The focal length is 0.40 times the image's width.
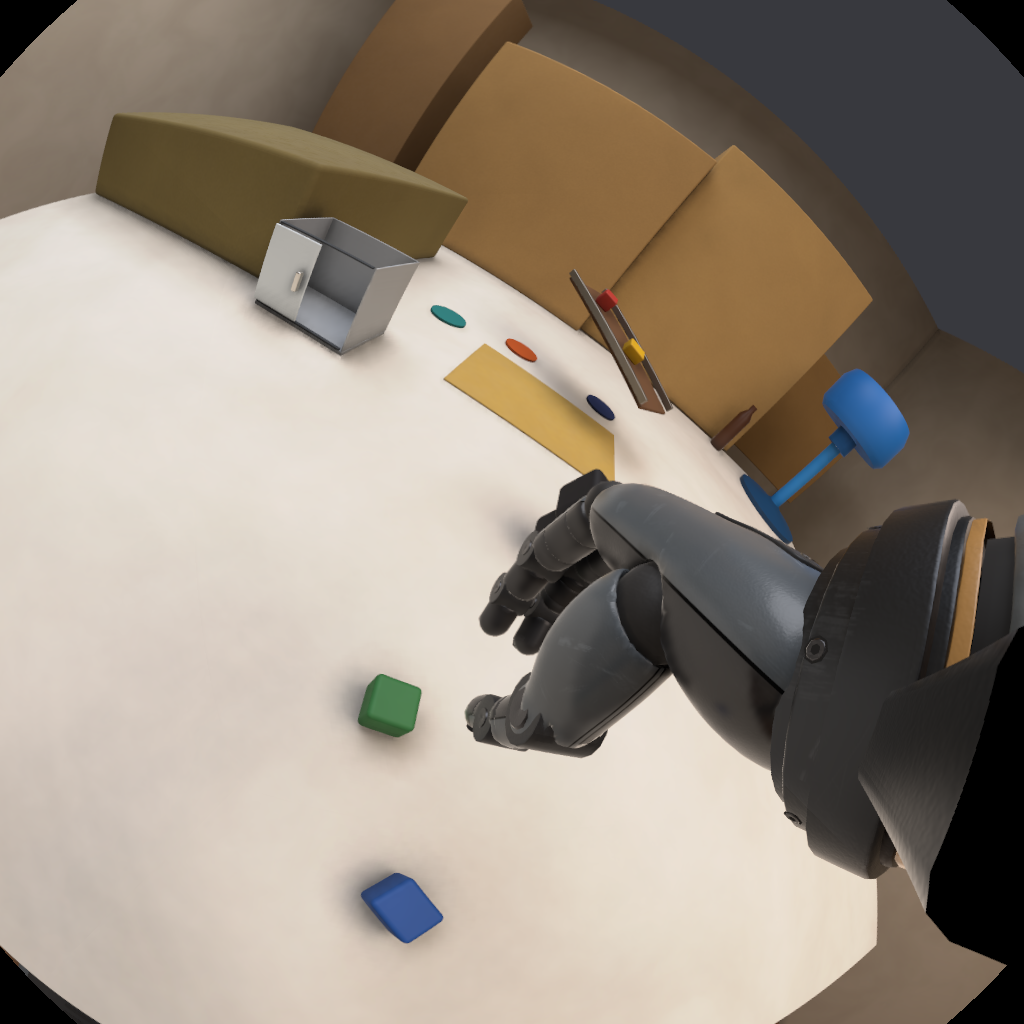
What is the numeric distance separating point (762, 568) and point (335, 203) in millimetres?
741

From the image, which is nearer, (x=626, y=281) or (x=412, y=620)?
(x=412, y=620)

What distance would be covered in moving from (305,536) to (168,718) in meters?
0.19

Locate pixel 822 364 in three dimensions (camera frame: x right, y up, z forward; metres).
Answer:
(1.530, 0.727, 1.491)

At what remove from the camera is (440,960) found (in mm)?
146

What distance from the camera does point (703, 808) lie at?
34.3cm

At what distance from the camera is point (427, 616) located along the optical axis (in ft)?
1.10

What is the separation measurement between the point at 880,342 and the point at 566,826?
3758 millimetres

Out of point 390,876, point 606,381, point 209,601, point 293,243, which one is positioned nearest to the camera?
point 390,876

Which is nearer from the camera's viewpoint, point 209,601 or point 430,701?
point 209,601

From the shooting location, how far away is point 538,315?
1.22m

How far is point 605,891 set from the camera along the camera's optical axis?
0.23 metres

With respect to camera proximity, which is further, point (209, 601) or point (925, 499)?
point (925, 499)

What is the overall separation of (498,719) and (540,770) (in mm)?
233

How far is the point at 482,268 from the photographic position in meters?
1.28

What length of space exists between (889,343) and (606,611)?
3.84 m

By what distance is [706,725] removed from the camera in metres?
0.44

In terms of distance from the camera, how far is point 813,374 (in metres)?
1.54

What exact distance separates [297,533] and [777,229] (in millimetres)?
1694

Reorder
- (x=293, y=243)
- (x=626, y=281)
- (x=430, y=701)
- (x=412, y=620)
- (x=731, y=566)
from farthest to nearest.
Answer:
(x=626, y=281), (x=293, y=243), (x=412, y=620), (x=430, y=701), (x=731, y=566)

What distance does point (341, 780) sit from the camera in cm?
21.1

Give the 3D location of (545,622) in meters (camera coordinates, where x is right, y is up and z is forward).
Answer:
(0.016, -0.052, 0.187)

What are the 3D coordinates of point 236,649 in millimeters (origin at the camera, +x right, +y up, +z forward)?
(-191, -95, 225)
